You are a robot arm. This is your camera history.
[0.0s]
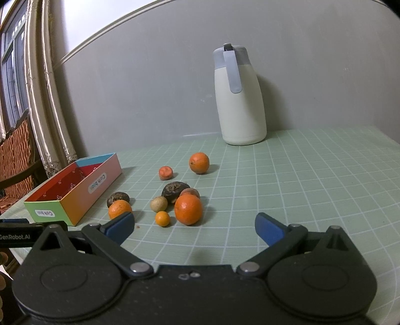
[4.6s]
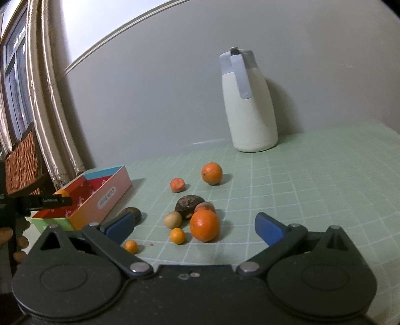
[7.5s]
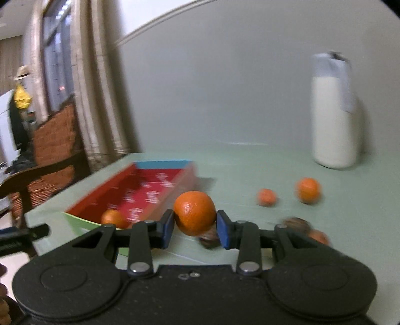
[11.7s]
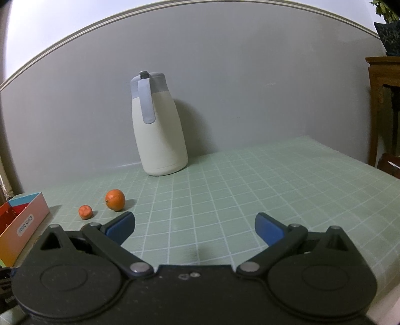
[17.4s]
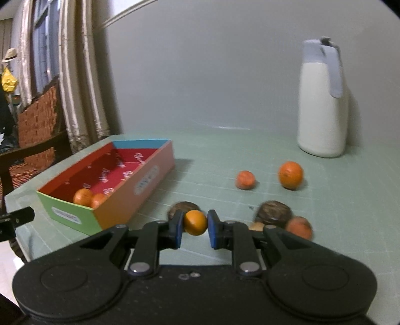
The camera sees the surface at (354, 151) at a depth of 14.3 inches.
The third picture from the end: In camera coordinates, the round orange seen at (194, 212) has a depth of 4.8 inches.
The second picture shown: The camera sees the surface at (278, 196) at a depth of 10.6 inches.
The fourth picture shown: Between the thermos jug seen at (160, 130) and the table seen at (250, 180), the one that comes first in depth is the table.
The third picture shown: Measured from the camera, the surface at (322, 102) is 12.6 inches away.
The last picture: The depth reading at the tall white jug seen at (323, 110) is 12.1 inches.
